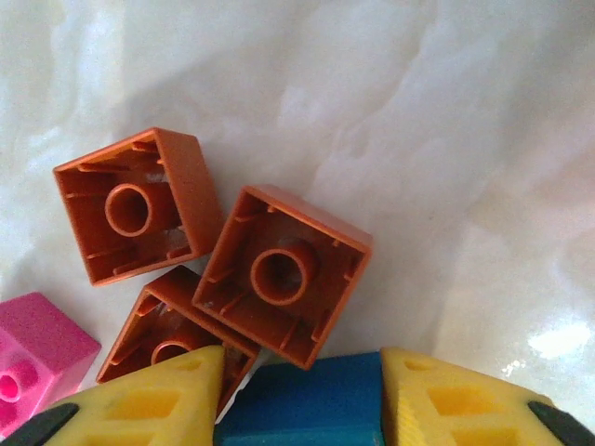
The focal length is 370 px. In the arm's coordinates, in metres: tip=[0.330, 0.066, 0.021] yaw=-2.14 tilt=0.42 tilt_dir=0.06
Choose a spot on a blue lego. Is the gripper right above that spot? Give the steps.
Blue lego: pixel (323, 406)
Where the gripper would land: (300, 364)
Offset right in the image: about 0.007 m
Offset up in the image: about -0.002 m
Image right, in the arm's axes = (cos(yaw), sin(yaw)) = (cos(-2.14), sin(-2.14)) = (-0.539, -0.842)
Image up, in the arm's axes = (-sin(yaw), cos(yaw)) = (0.842, -0.539)
Move = offset right * image right + offset up * image up = 0.007 * (-0.539, -0.842) + (-0.002) * (0.842, -0.539) = (-0.005, -0.005) m
New position = tip + move = (0.330, 0.066) + (-0.005, -0.005) = (0.325, 0.061) m
Length of the move = sqrt((-0.005)^2 + (-0.005)^2) = 0.007 m
Lined up (within 0.02 m)? 0.007 < 0.02, so yes
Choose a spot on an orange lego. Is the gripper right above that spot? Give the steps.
Orange lego: pixel (139, 197)
Where the gripper would land: (300, 364)
Offset right in the image: about -0.043 m
Offset up in the image: about 0.043 m
Image right, in the arm's axes = (cos(yaw), sin(yaw)) = (cos(-2.14), sin(-2.14)) = (-0.539, -0.842)
Image up, in the arm's axes = (-sin(yaw), cos(yaw)) = (0.842, -0.539)
Move = offset right * image right + offset up * image up = -0.043 * (-0.539, -0.842) + 0.043 * (0.842, -0.539) = (0.059, 0.013) m
New position = tip + move = (0.330, 0.066) + (0.059, 0.013) = (0.389, 0.079) m
Length of the move = sqrt(0.059^2 + 0.013^2) = 0.060 m
Lined up (within 0.02 m)? 0.060 >= 0.02, so no
